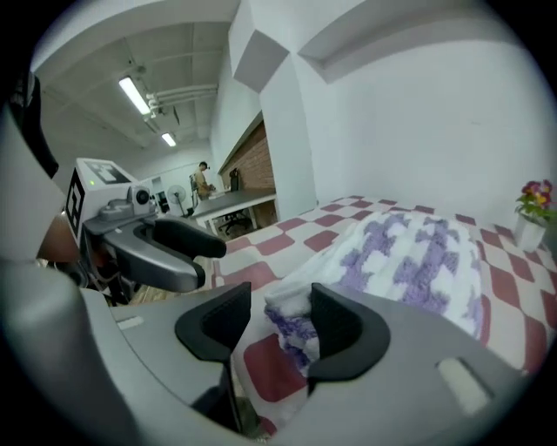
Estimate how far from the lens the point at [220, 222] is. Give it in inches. approximately 114 in
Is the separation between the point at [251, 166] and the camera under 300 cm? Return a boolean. true
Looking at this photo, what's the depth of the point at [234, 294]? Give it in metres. approximately 0.08 m
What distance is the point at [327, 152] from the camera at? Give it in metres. approximately 0.53 m
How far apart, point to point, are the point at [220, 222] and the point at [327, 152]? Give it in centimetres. approximately 287 cm
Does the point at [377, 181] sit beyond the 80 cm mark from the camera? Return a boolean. false
